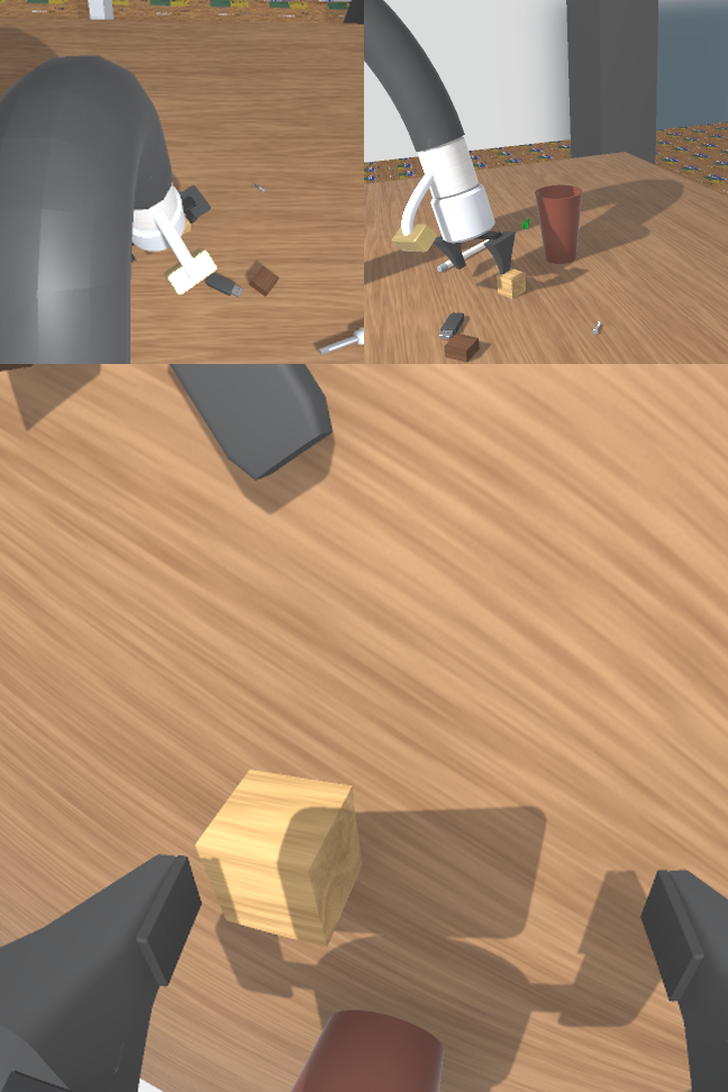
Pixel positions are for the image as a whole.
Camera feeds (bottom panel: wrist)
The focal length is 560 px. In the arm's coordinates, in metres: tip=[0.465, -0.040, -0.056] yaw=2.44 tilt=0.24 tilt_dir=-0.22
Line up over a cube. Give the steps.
Cube: at (284, 854)
Spot straight below the gripper: (453, 791)
Error right in the picture ≈ -0.030 m
Error up in the picture ≈ -0.005 m
Picture right, in the arm's axes = (cos(yaw), sin(yaw)) = (cos(2.44), sin(2.44)) = (-0.764, 0.645)
Picture up, in the arm's axes = (-sin(yaw), cos(yaw)) = (-0.645, -0.764)
Move = error right * picture right + error up * picture up = -0.030 * (-0.764, 0.645) + (-0.005) * (-0.645, -0.764) = (0.026, -0.016) m
New position = tip + move = (0.465, -0.040) + (0.026, -0.016) = (0.491, -0.056) m
Length of the move = sqrt(0.026^2 + (-0.016)^2) = 0.031 m
Lined up already (within 0.02 m)? 0.031 >= 0.02, so no
